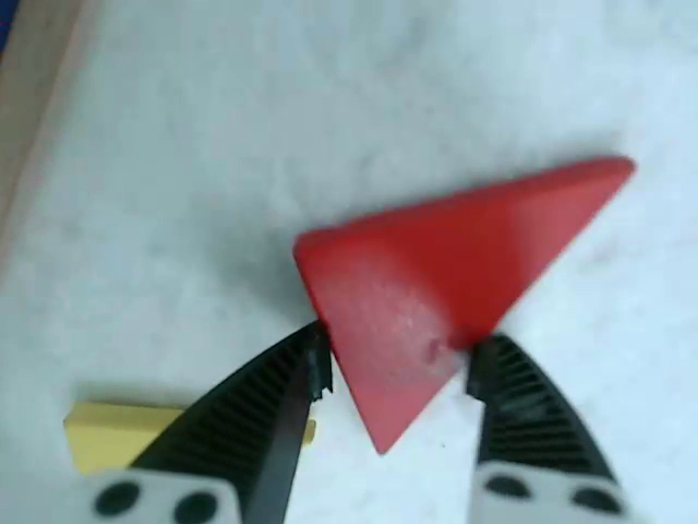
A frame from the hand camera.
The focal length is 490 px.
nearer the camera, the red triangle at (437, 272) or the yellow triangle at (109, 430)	red triangle
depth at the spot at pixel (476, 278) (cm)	10.3
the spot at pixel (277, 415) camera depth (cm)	9.2
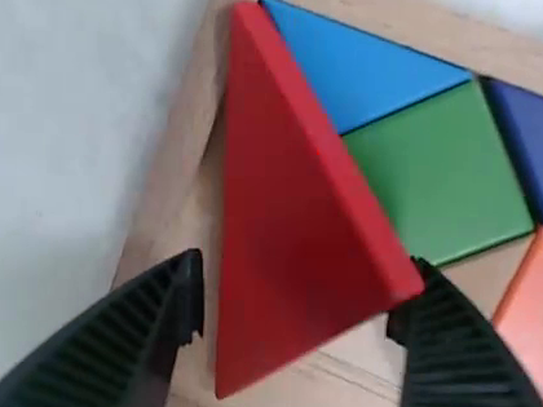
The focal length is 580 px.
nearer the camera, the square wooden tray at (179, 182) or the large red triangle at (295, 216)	large red triangle
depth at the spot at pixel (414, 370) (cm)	9.2
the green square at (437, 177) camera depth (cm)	12.7
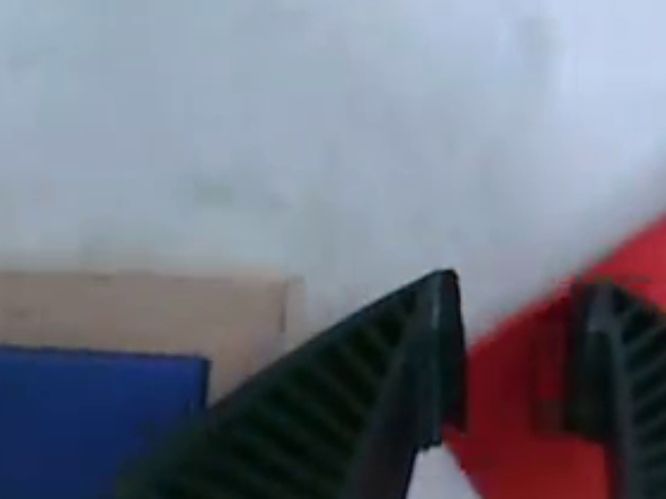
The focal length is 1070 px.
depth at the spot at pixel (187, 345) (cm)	13.8
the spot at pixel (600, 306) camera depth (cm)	11.2
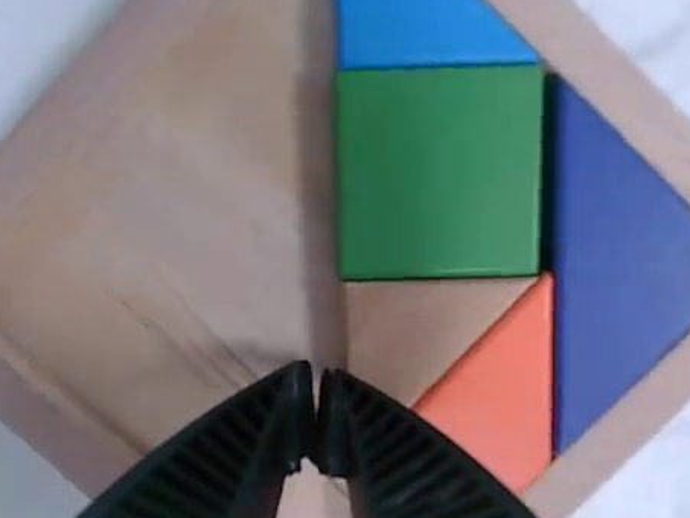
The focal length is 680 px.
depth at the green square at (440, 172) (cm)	11.5
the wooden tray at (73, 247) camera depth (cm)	12.3
